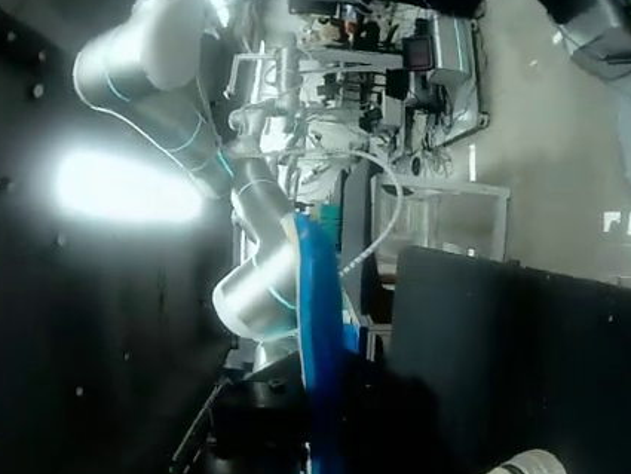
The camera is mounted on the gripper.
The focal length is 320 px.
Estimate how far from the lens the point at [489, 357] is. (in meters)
Around 0.29 m
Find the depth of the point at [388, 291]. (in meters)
Around 1.30 m
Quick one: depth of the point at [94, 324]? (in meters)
Around 1.87 m
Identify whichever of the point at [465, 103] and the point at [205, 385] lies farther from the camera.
The point at [205, 385]
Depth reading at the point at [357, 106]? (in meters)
Around 3.17 m
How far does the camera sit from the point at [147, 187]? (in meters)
Around 2.07 m
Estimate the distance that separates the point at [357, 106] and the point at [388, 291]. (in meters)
Around 2.50 m
